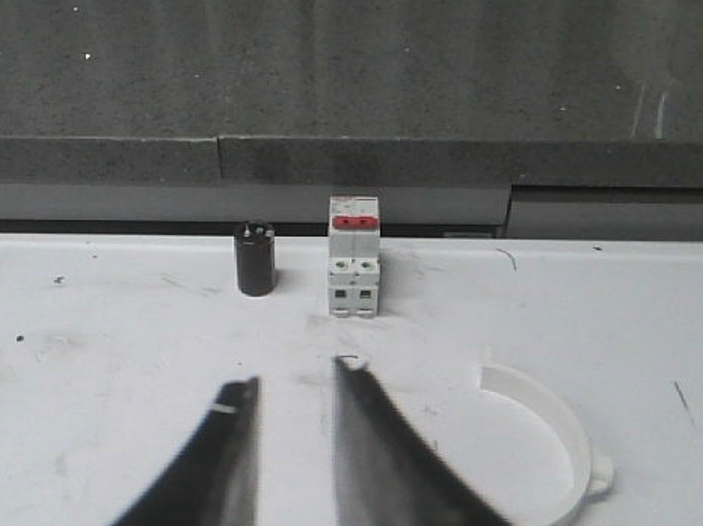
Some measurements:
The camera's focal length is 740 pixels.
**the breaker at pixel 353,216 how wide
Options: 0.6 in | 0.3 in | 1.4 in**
1.4 in

